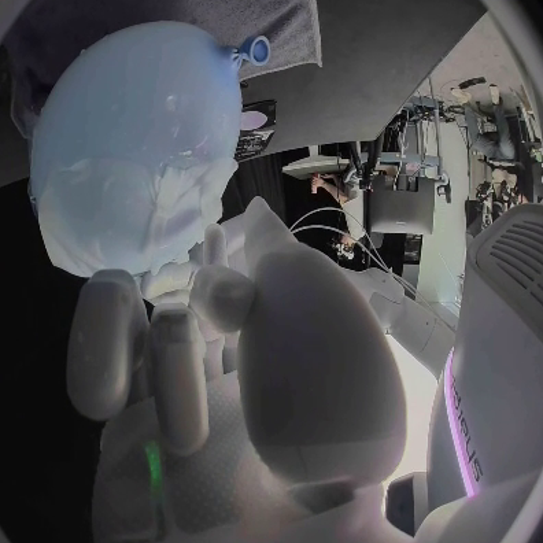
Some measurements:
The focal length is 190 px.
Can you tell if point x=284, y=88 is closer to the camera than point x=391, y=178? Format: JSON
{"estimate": true}

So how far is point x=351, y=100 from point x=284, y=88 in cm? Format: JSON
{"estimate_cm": 13.6}

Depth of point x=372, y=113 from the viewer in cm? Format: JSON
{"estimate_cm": 32.1}

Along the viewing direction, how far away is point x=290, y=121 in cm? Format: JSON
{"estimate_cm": 37.6}

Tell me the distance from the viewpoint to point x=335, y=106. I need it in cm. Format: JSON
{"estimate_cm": 30.7}

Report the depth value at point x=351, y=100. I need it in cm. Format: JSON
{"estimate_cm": 27.9}

